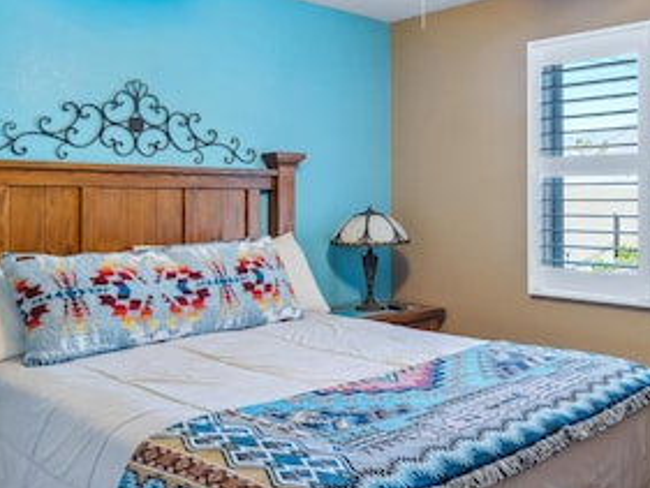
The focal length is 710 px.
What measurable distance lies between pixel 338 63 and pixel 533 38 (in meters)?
1.16

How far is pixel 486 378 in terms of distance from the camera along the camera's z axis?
2.18 m

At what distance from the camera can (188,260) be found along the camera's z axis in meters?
2.95

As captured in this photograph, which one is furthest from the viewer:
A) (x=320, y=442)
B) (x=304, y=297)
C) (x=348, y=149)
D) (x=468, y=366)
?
(x=348, y=149)

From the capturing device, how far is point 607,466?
1.93 meters

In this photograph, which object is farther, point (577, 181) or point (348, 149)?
point (348, 149)

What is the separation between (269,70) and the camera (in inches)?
151

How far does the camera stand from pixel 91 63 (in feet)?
10.6

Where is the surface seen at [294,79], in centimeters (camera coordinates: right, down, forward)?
(-15, -92, 395)

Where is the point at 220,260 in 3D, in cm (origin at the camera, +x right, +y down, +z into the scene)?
(-42, 6, 304)

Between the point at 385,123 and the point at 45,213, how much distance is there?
2120 mm

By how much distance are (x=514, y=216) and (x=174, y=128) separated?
1815mm

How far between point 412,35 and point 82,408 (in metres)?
3.07

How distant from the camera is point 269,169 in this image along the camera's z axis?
382 cm

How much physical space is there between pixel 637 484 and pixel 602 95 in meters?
1.99

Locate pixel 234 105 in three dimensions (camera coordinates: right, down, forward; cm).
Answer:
(-45, -73, 371)

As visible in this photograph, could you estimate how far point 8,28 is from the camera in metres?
3.00

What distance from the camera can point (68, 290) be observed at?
102 inches

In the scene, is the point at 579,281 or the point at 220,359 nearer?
the point at 220,359

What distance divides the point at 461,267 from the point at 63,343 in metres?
2.28

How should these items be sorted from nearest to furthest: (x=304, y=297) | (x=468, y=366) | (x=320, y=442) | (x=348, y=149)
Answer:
(x=320, y=442) → (x=468, y=366) → (x=304, y=297) → (x=348, y=149)

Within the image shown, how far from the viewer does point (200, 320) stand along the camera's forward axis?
2.85 meters

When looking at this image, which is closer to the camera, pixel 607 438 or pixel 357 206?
pixel 607 438
